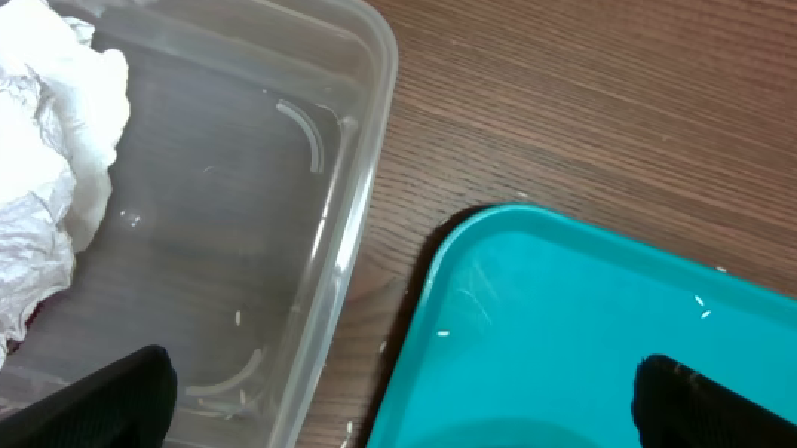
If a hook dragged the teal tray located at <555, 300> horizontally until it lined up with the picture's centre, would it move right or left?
left
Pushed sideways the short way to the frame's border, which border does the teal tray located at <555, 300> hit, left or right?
right
